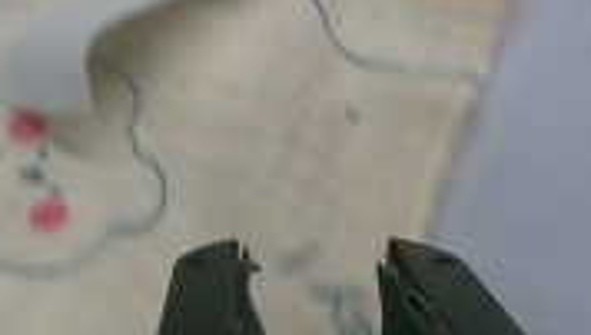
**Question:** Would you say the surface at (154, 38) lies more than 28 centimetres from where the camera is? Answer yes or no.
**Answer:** no

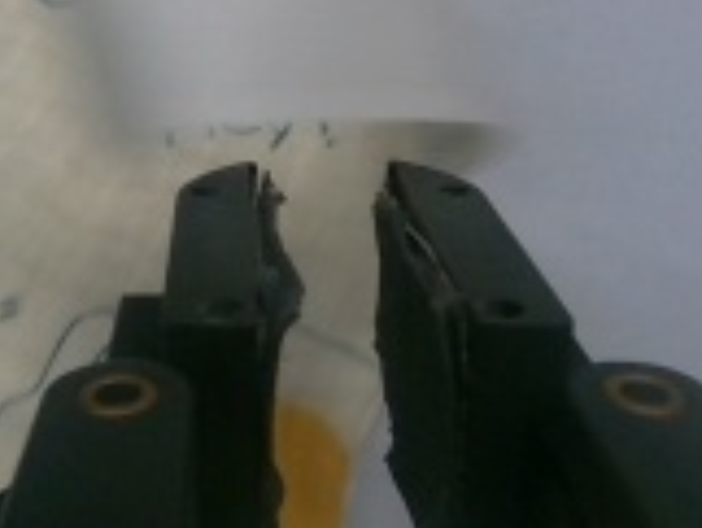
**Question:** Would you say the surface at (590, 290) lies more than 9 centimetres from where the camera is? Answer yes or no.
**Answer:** yes

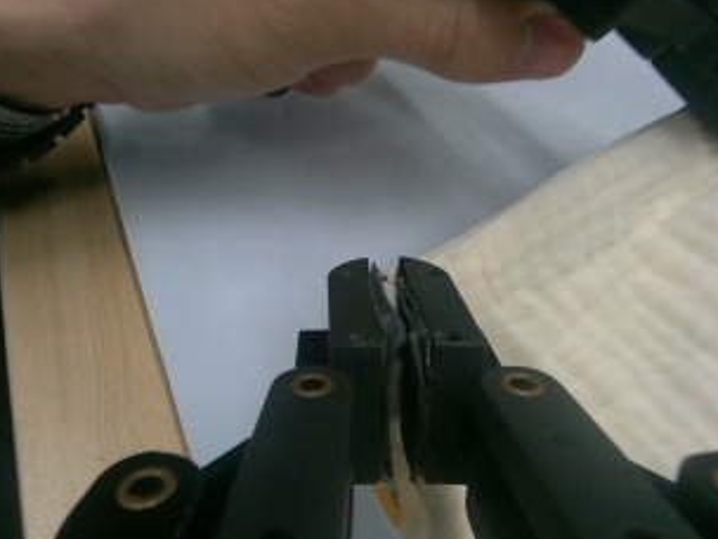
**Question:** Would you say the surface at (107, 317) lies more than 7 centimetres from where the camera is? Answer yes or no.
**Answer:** yes

